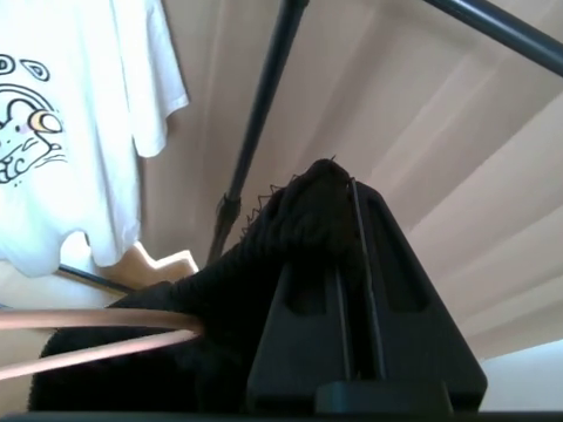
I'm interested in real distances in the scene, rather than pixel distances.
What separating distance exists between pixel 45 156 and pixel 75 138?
0.378 ft

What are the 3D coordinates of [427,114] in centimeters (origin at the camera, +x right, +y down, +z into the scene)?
(23.6, -15.7, 59.8)

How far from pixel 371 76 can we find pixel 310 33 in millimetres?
116

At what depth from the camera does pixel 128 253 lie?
1320 mm

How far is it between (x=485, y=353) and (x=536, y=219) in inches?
29.71

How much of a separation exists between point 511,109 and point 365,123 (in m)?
0.232

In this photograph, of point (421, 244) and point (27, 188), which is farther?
point (421, 244)

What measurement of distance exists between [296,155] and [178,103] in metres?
0.252

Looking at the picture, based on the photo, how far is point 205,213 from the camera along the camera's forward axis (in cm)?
112.0

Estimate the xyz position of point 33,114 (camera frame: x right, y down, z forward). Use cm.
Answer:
(-38.0, -14.9, 61.0)

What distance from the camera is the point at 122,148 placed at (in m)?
0.705

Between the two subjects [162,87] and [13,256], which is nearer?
[162,87]

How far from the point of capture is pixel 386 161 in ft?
2.300

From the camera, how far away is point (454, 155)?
64.7 cm

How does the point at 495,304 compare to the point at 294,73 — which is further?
the point at 495,304

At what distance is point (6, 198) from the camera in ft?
2.204

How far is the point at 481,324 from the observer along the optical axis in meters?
1.106

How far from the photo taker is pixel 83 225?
34.90 inches

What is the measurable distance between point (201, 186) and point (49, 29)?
581 millimetres

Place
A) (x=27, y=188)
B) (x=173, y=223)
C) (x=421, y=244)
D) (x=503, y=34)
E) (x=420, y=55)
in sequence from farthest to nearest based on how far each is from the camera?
(x=173, y=223) → (x=421, y=244) → (x=27, y=188) → (x=420, y=55) → (x=503, y=34)

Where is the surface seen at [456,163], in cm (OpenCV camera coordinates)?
(31.3, -8.6, 65.6)

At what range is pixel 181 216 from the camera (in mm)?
1155

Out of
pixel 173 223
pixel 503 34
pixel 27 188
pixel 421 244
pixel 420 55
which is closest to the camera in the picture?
pixel 503 34
